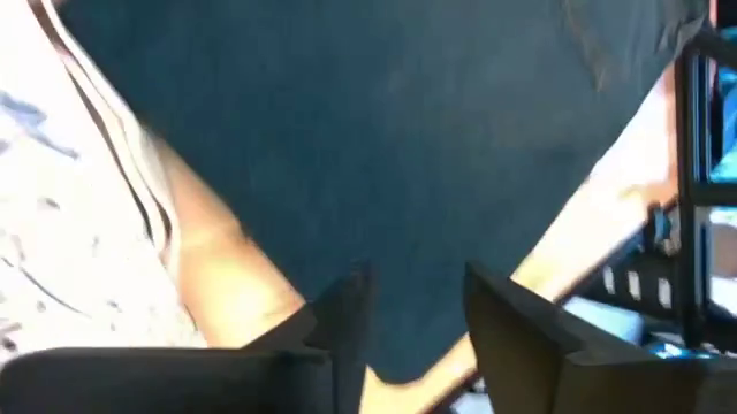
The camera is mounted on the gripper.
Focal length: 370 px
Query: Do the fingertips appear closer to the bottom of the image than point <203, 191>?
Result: yes
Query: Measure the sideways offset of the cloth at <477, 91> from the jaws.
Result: 6.4 centimeters right
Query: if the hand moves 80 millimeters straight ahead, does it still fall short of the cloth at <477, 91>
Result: yes
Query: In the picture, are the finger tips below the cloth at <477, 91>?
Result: yes
